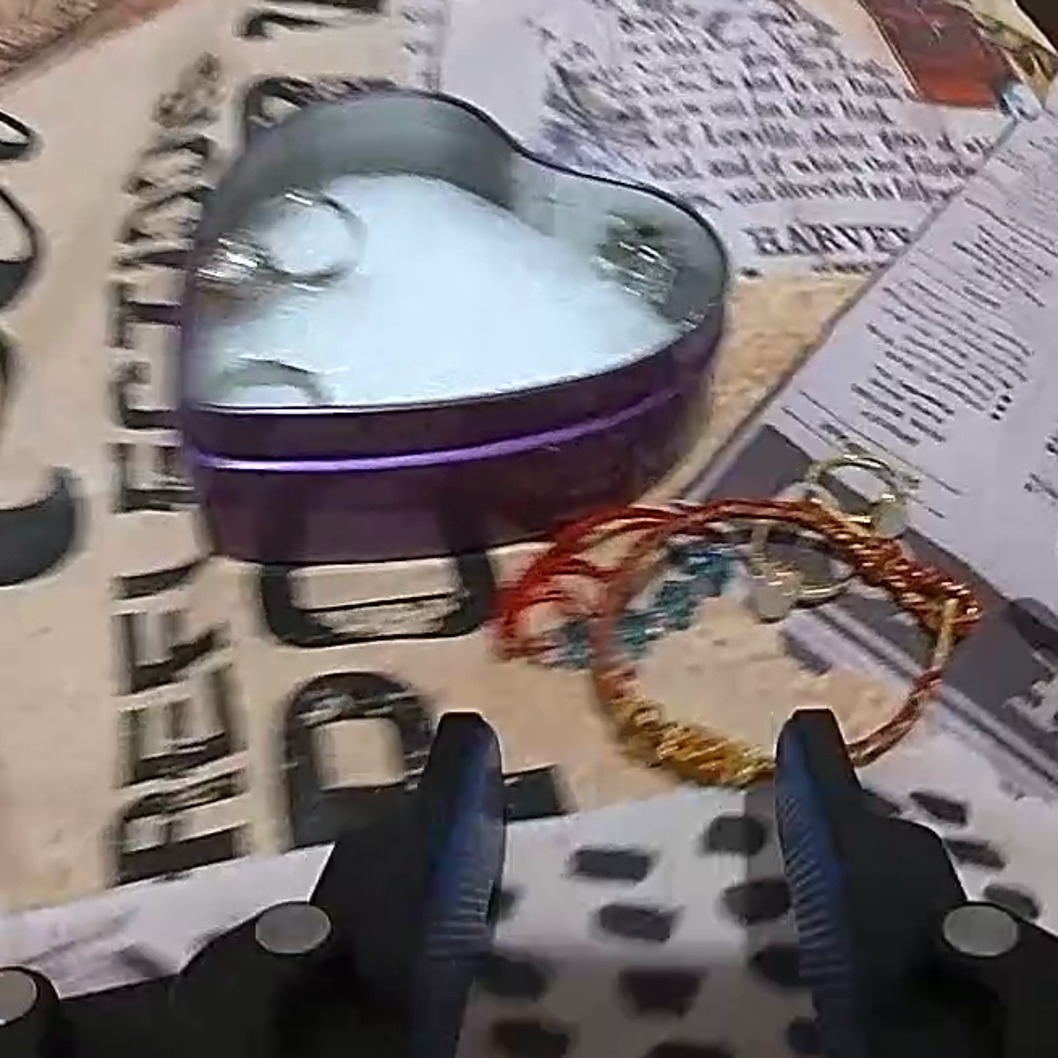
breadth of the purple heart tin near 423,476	0.09 m.
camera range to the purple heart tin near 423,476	0.15 m.
